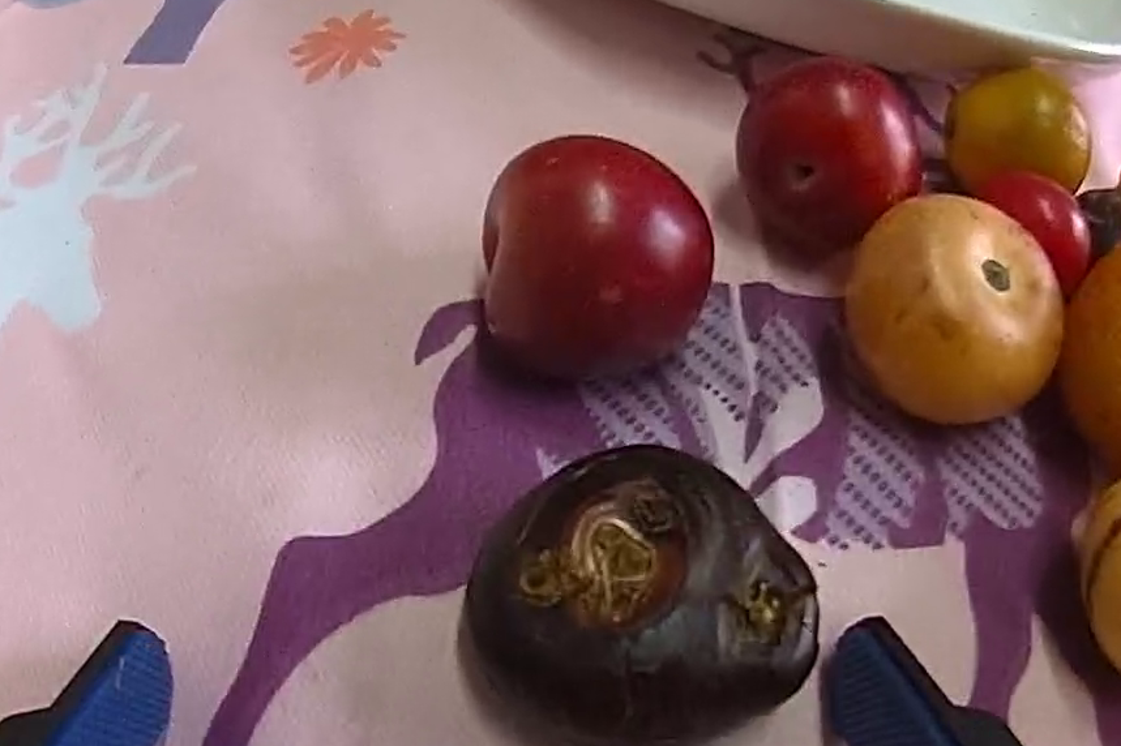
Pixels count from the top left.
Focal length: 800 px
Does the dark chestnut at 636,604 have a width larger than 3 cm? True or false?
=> true
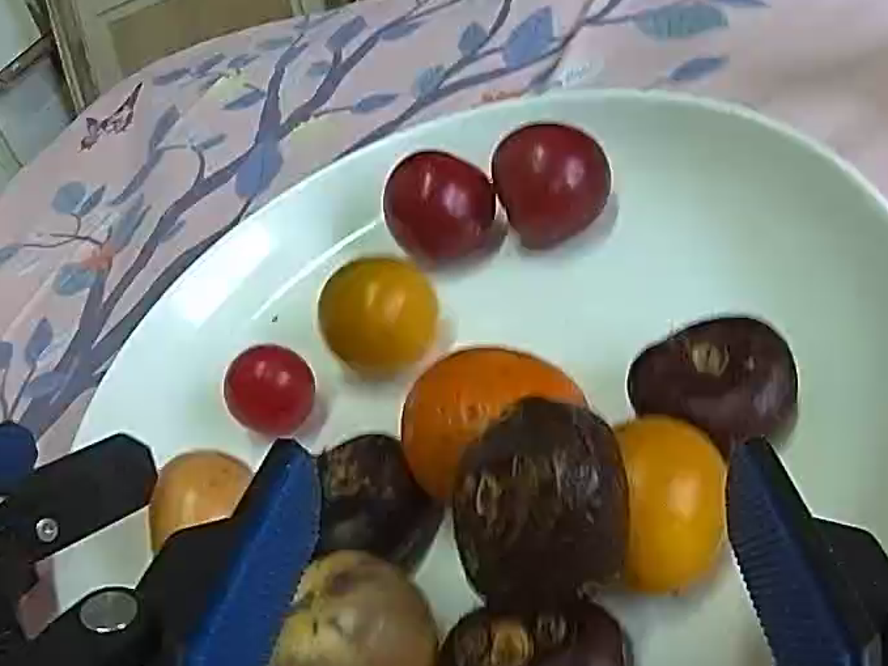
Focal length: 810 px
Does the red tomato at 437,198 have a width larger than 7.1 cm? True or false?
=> false
